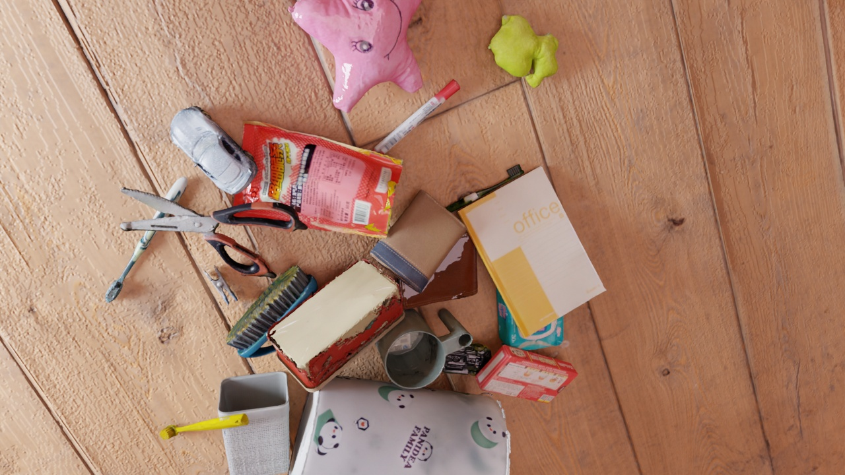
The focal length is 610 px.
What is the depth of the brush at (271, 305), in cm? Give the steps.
Edge pixels: (308, 274), (239, 355)
Physical span across the line of sight ≈ 14.3 cm
Span in the image = sqrt((308 - 239)^2 + (355 - 274)^2) = 106 px
Depth = focal length * physical span / span in the image = 610 * 14.3 / 106 = 82.3 cm
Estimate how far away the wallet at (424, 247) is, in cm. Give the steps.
Edge pixels: (445, 208), (394, 273)
Physical span across the line of sight ≈ 11.3 cm
Span in the image = sqrt((445 - 394)^2 + (273 - 208)^2) = 83 px
Depth = focal length * physical span / span in the image = 610 * 11.3 / 83 = 83.0 cm
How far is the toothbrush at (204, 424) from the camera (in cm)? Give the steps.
Edge pixels: (159, 434), (248, 418)
Physical span across the line of sight ≈ 11.6 cm
Span in the image = sqrt((248 - 159)^2 + (434 - 418)^2) = 90 px
Depth = focal length * physical span / span in the image = 610 * 11.6 / 90 = 78.6 cm
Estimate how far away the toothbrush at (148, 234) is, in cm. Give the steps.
Edge pixels: (185, 177), (105, 301)
Physical span across the line of sight ≈ 18.6 cm
Span in the image = sqrt((185 - 105)^2 + (301 - 177)^2) = 148 px
Depth = focal length * physical span / span in the image = 610 * 18.6 / 148 = 76.7 cm
